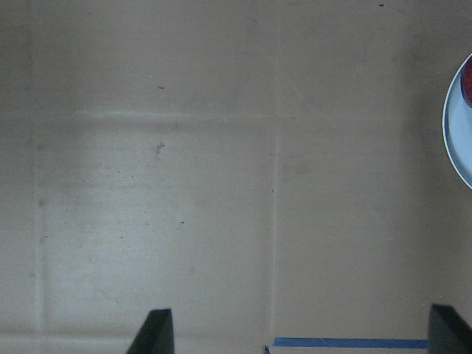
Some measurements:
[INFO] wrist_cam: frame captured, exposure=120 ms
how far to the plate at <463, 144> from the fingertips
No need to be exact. 337 mm
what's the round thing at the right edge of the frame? A white plate, partly cut off
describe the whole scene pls A flat beige-grey surface with fold-like crease lines fills most of the view. A white plate with something red on it is cut off by the right edge, and a dark blue strip runs along the bottom right. Two dark gripper fingertips poke in at the bottom.
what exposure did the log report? The log reported an exposure of 120 ms.
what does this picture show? A wrist-camera view of a mostly bare, creased beige surface, with part of a plate holding something red at the side and dark gripper tips at the bottom.
